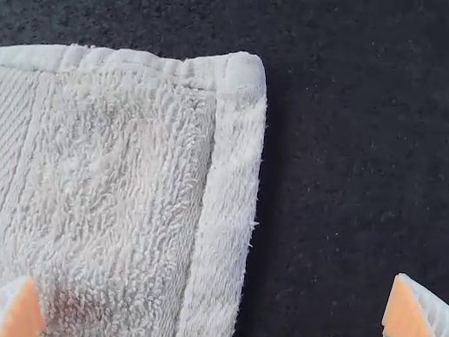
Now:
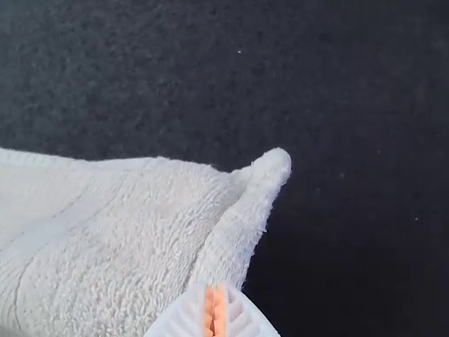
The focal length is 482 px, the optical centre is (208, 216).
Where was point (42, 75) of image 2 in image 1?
out of view
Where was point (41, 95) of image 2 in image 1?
out of view
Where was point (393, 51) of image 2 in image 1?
[372, 104]
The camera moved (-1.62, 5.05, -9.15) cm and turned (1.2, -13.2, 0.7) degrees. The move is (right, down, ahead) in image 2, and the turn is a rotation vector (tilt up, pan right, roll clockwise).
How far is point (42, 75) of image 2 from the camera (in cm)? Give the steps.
In image 1: out of view, so can't triangulate
Depth by eye ≈ 27.1 cm
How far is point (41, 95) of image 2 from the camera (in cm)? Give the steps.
In image 1: out of view, so can't triangulate
Depth by eye ≈ 26.7 cm
